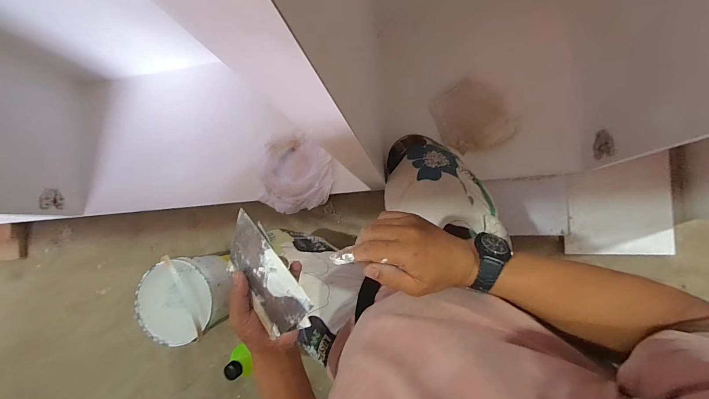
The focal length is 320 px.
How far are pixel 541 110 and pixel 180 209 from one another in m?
0.919

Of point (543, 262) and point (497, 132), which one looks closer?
point (543, 262)

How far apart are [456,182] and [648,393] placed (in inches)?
15.01

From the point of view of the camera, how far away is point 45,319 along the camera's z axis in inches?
37.44

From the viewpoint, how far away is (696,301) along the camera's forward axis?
0.903 feet

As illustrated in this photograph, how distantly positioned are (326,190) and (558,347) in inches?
21.57

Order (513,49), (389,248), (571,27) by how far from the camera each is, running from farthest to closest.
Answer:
(513,49), (571,27), (389,248)

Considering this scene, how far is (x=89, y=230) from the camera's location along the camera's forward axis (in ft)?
2.873

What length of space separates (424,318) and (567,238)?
0.517 meters

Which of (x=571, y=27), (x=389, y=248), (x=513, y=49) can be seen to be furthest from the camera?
(x=513, y=49)

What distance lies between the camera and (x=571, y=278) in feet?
1.068

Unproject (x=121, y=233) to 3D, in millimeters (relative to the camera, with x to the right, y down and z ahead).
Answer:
(-630, 91, 876)

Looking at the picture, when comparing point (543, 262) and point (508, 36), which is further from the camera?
point (508, 36)

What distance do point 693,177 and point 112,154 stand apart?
4.313 feet

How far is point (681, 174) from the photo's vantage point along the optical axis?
662 millimetres

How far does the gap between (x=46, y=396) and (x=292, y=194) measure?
0.942 meters

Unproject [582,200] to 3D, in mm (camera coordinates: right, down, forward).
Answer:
(476, 2, 679)

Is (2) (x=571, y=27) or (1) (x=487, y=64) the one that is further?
(1) (x=487, y=64)

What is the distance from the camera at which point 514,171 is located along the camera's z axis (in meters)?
0.721

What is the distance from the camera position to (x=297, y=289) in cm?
34.8

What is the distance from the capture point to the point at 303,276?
22.84 inches

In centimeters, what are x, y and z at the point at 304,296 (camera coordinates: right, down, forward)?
(-5.4, 10.4, 34.8)

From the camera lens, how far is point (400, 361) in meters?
0.305
